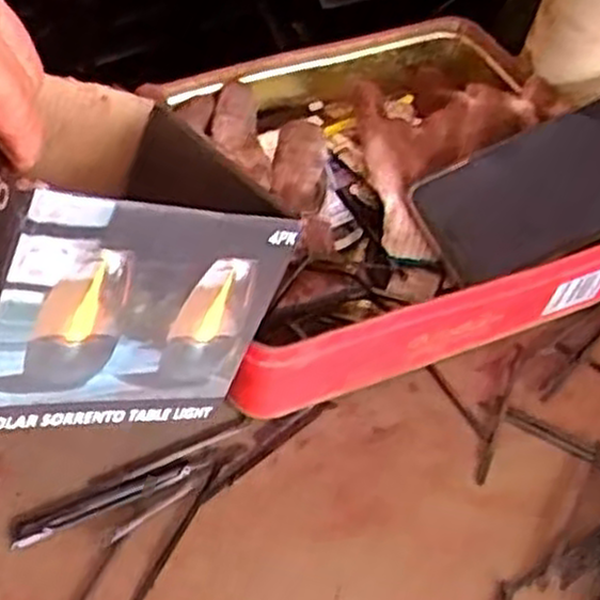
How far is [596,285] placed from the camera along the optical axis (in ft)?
1.589

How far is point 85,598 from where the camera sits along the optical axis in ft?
1.139

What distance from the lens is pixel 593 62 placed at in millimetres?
489

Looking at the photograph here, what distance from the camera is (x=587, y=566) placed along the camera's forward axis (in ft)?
1.300

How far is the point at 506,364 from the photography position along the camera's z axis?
1.519 feet

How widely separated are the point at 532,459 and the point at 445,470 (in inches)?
1.77

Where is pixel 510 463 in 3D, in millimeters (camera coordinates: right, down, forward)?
(102, 81, 429)

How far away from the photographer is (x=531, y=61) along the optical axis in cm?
52.7

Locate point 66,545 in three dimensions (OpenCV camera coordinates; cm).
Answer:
(-10.3, 10.8, 36.4)

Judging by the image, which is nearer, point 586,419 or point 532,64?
point 586,419

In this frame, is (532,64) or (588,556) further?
(532,64)

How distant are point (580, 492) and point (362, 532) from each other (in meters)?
0.110

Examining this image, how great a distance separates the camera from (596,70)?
0.493 m

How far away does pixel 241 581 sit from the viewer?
37.1cm

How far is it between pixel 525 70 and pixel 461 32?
1.94 inches

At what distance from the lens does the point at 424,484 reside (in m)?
0.416

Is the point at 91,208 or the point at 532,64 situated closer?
the point at 532,64

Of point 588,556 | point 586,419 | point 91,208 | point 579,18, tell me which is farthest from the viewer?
point 91,208

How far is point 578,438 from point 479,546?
0.082m

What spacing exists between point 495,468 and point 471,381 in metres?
0.048

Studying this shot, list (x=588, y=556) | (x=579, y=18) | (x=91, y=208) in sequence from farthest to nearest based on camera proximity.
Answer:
(x=91, y=208)
(x=579, y=18)
(x=588, y=556)

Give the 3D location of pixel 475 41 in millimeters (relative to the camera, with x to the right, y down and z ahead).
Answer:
(106, -159, 546)

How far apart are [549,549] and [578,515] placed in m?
0.025
